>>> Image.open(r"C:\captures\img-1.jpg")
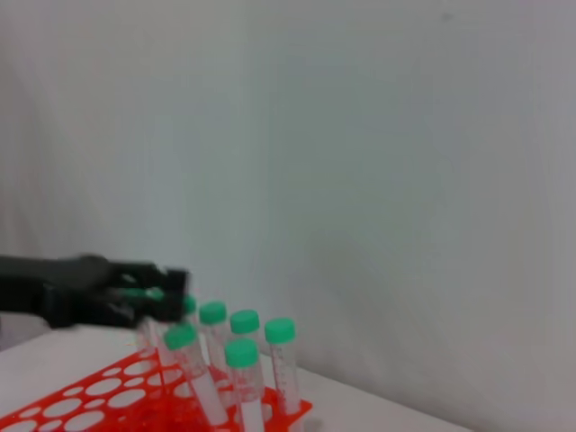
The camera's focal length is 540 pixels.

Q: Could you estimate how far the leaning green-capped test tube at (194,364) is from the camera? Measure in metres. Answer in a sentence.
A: Looking through the camera, the leaning green-capped test tube at (194,364) is about 0.382 m away.
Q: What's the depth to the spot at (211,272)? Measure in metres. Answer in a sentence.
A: The spot at (211,272) appears at a camera distance of 0.631 m.
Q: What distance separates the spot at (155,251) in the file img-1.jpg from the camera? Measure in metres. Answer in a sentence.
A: Judging by eye, the spot at (155,251) in the file img-1.jpg is 0.699 m from the camera.
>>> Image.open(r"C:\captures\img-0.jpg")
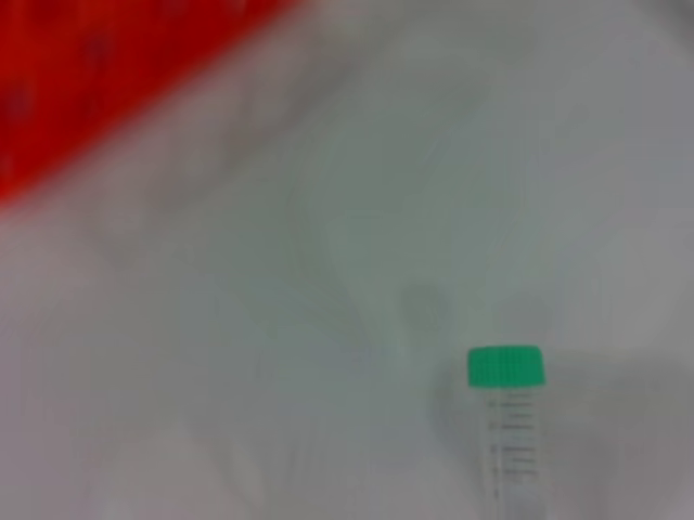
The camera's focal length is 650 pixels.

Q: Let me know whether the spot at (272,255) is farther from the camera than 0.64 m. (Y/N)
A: N
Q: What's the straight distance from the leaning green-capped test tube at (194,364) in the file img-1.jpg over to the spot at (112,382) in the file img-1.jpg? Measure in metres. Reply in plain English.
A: Straight-line distance, the leaning green-capped test tube at (194,364) in the file img-1.jpg to the spot at (112,382) in the file img-1.jpg: 0.146 m.
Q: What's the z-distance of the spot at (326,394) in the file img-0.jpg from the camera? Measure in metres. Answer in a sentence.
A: Along the camera's viewing axis, the spot at (326,394) in the file img-0.jpg is 0.305 m out.
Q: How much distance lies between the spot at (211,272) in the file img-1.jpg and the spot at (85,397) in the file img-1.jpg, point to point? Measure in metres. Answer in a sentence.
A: The real-world distance between the spot at (211,272) in the file img-1.jpg and the spot at (85,397) in the file img-1.jpg is approximately 0.208 m.
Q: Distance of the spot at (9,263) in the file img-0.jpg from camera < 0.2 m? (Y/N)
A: N
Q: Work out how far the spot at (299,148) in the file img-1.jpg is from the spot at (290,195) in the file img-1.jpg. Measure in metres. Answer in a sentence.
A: The distance separating the spot at (299,148) in the file img-1.jpg and the spot at (290,195) in the file img-1.jpg is roughly 0.048 m.
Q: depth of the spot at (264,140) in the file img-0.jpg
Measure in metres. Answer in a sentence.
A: The spot at (264,140) in the file img-0.jpg sits 0.333 m from the camera.
